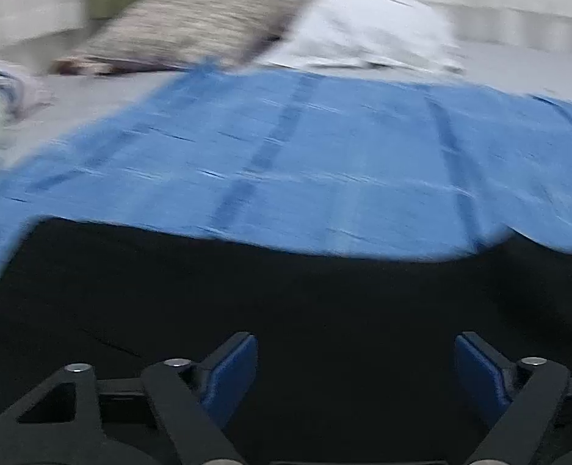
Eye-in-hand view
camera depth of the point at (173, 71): 40.4 inches
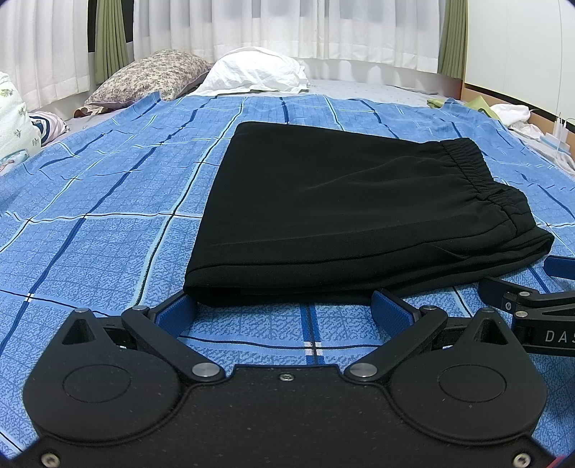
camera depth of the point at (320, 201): 8.5 inches
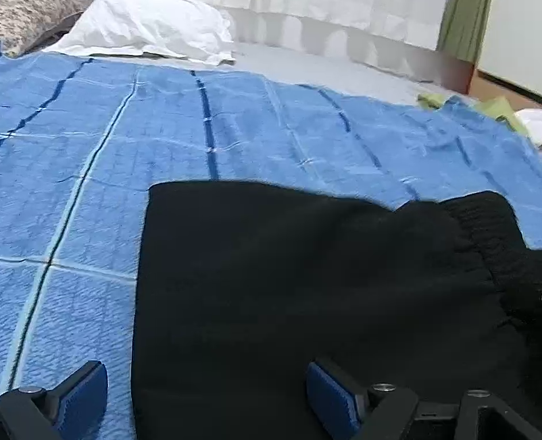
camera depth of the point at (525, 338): 7.5 inches
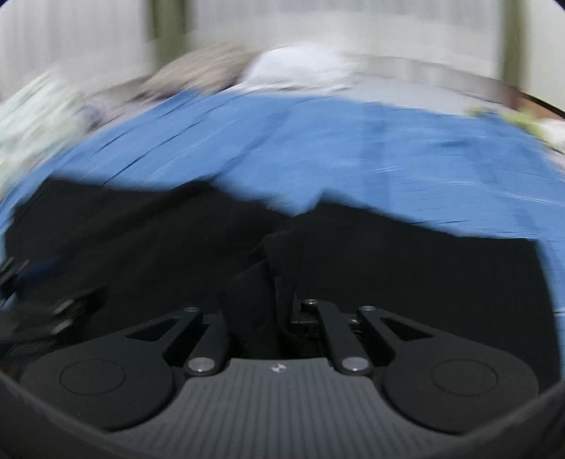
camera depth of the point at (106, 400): 1.4 inches
